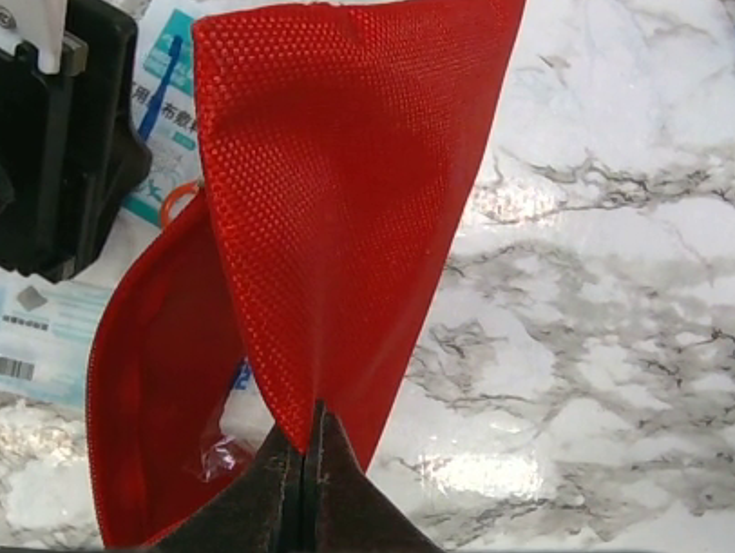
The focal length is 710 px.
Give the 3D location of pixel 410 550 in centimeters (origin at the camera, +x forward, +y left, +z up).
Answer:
(7.6, -0.5, -3.0)

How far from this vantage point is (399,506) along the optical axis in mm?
338

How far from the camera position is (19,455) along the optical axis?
1.093ft

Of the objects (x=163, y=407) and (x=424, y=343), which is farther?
(x=424, y=343)

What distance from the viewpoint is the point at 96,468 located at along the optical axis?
182 millimetres

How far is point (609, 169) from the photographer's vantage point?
34.3cm

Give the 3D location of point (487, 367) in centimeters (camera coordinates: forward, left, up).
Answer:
(34.0, -5.7, -4.4)

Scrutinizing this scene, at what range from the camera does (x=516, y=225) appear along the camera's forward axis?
34.1 centimetres

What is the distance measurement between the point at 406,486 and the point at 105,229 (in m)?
0.18

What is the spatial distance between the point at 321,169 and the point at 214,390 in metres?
0.10

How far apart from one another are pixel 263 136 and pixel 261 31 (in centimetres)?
1.4

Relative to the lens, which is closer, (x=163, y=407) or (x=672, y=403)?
(x=163, y=407)

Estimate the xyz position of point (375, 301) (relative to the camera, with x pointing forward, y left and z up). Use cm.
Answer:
(14.5, -0.2, -0.5)

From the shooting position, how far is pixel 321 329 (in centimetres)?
12.4

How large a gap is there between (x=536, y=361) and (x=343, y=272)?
23.1cm

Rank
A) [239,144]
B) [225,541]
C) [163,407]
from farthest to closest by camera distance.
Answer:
1. [163,407]
2. [239,144]
3. [225,541]

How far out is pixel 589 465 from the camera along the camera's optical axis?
0.34 m

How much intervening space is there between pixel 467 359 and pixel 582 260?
0.07 metres

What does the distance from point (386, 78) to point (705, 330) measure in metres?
0.28

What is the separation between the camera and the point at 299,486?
101 millimetres

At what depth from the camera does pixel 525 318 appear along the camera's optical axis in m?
0.34

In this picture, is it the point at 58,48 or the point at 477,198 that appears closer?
the point at 58,48

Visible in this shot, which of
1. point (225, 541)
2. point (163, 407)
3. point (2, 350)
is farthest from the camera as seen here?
point (2, 350)
